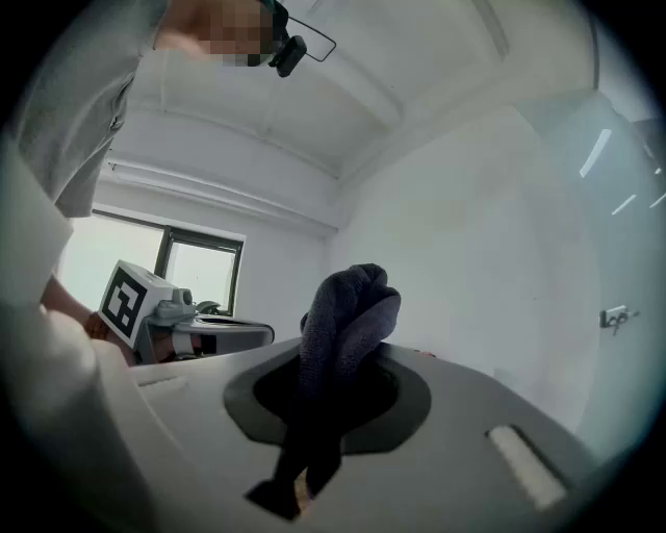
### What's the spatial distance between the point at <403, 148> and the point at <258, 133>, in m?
2.02 meters

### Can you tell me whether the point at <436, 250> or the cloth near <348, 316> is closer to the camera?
The cloth near <348, 316>

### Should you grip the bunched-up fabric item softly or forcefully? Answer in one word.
Softly

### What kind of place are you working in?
You are in a white-walled indoor room with a window.

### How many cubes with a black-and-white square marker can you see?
Just one

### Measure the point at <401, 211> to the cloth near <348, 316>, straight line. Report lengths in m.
1.46 meters

